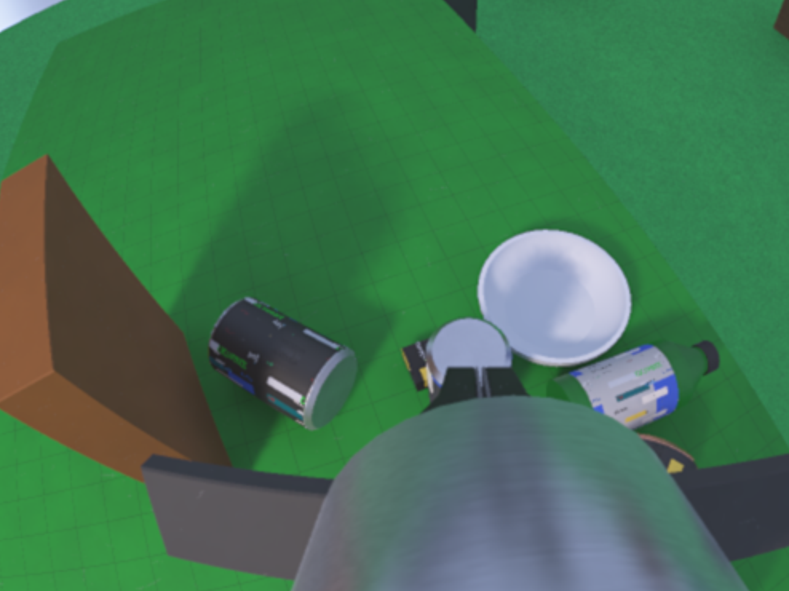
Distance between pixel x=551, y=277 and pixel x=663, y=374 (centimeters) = 15.6 cm
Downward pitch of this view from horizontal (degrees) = 58°
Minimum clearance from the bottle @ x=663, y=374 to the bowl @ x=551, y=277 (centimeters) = 0.6 cm
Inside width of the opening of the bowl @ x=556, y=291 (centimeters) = 13.1 cm
